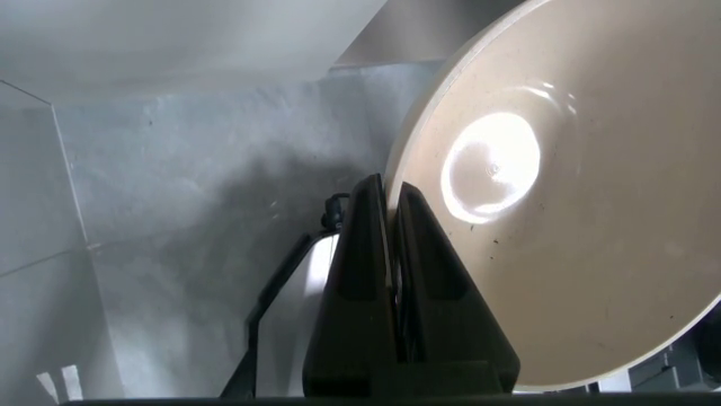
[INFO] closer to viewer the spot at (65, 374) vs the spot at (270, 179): the spot at (65, 374)
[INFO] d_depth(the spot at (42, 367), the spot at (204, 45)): 8.3 centimetres
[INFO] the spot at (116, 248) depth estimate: 64.2 centimetres
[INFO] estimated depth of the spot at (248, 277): 72.8 centimetres
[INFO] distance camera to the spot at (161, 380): 68.7 centimetres
